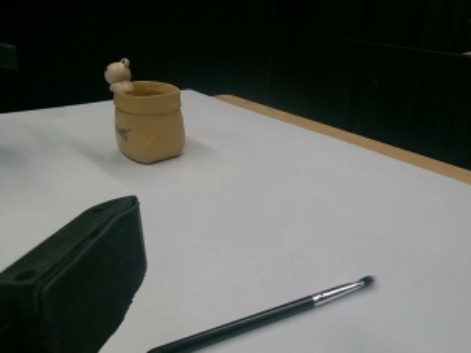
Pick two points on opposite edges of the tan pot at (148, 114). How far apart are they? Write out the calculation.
True size ≈ 7.2 cm
Edges: (115, 123), (182, 119)
Size in the image = sqrt((182 - 115)^2 + (123 - 119)^2) = 67 px
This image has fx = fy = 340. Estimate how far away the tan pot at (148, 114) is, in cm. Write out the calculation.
Distance = focal length * true size / size in the image = 340 * 7.2 / 67 = 36.5 cm
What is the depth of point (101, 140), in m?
0.43
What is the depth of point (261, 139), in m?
0.48
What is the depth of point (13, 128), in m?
0.45
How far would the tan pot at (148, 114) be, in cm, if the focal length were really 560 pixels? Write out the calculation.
Distance = focal length * true size / size in the image = 560 * 7.2 / 67 = 60.2 cm
